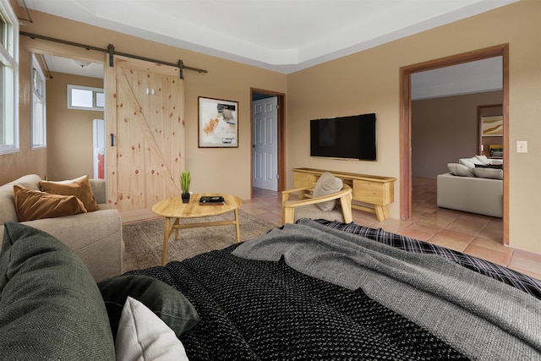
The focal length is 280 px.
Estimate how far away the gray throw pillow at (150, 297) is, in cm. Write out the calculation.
Opposite edges: (105, 307), (193, 306)
Real span ≈ 24.4 cm
Apparent span = √((193 - 105)² + (307 - 306)²) = 88 px
Distance = focal length · real span / apparent span = 280 · 24.4 / 88 = 77.6 cm
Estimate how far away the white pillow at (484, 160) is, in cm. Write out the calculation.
Opposite edges: (475, 157), (491, 163)
Real span ≈ 38.6 cm
Apparent span = √((491 - 475)² + (163 - 157)²) = 17 px
Distance = focal length · real span / apparent span = 280 · 38.6 / 17 = 635.8 cm
